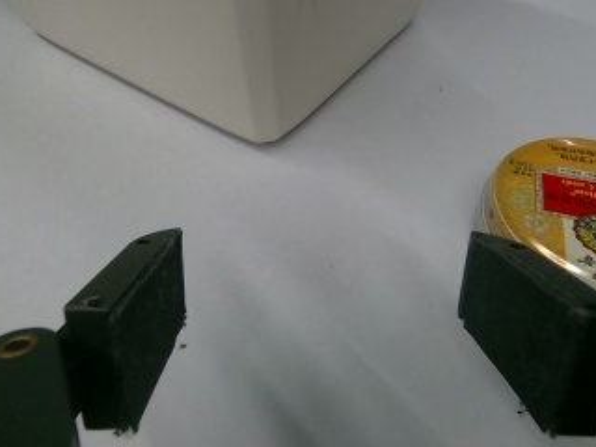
Kindly provide the distance between pixel 490,196 and pixel 86,274. Measure in cm. Tell me briefly. 15.6 cm
At what distance from the camera does pixel 293,291 appear? Measure in cm. Tell me briefly. About 15.0 cm.
Say the depth of pixel 127,319. Measure in cm. Tell me briefly. 6.6 cm, roughly.
what is distance between pixel 127,319 and pixel 388,183
Measure in cm. Answer in a sentence. I'd say 13.6 cm.
Depth to pixel 388,183, please. Measure in cm. Answer in a sentence. I'd say 17.9 cm.
Judging from the image, how far is pixel 293,291 from pixel 220,377? Measure in cm. Answer in a sentence. I get 3.9 cm.
Where along the depth axis is pixel 86,274, counting from the camera? Measure in cm. Tell me briefly. Estimated at 15.6 cm.
